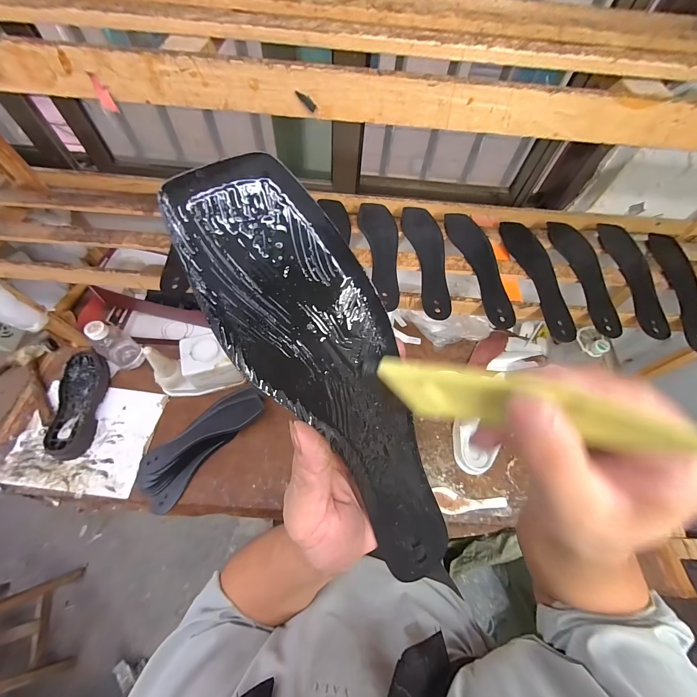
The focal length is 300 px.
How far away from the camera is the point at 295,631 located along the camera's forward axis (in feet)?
0.868

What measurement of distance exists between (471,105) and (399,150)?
1.741 feet

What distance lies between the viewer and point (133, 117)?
0.709m

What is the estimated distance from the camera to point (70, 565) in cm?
115.4

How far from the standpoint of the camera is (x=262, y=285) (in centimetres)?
13.9

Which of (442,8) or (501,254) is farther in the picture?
(501,254)

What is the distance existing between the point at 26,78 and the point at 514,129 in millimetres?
466

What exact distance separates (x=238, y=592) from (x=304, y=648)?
8.5 cm

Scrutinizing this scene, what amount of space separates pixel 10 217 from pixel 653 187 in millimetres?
1294

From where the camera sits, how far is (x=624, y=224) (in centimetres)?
66.7

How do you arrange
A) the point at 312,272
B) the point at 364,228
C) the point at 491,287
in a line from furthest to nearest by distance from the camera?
1. the point at 364,228
2. the point at 491,287
3. the point at 312,272

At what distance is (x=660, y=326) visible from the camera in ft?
1.670

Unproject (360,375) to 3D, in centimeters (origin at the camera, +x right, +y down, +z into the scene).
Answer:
(0.6, 1.4, 15.8)

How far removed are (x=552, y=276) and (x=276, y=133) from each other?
0.633m

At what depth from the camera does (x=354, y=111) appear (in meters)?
0.289

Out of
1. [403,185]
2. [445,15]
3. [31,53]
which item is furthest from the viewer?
[403,185]

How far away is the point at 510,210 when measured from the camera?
652 millimetres

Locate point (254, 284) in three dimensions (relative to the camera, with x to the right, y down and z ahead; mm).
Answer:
(-43, -29, 138)

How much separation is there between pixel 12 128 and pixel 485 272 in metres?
1.160

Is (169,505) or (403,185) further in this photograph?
(403,185)

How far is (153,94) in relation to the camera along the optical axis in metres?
0.287

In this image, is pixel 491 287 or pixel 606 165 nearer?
pixel 491 287

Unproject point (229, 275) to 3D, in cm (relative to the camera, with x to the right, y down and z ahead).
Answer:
(-5.3, -3.3, 13.4)
